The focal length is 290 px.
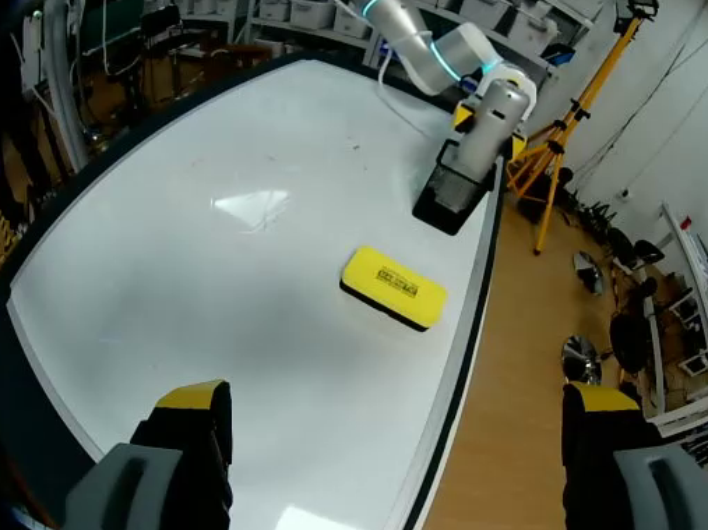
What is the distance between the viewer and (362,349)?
28.6cm

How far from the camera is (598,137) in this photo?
1.597 meters

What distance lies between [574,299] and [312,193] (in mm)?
1818

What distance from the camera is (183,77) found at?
6.104 feet

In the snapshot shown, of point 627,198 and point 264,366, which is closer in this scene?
point 264,366

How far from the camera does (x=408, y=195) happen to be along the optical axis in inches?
16.75

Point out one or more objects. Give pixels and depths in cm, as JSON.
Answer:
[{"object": "eraser", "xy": [393, 286], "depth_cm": 30.6}]

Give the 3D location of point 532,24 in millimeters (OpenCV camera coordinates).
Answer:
(949, -1392, 1014)

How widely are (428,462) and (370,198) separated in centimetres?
33.5

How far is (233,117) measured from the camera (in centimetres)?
45.8

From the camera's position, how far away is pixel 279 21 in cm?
164.6

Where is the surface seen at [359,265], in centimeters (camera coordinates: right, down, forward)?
(0.6, 0.1, 31.3)

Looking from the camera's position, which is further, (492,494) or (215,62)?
(215,62)

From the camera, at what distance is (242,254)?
318 millimetres

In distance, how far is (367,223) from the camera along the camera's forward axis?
1.240 feet

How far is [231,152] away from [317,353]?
327 mm

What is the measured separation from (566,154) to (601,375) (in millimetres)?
1790

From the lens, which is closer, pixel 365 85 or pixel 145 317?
pixel 145 317
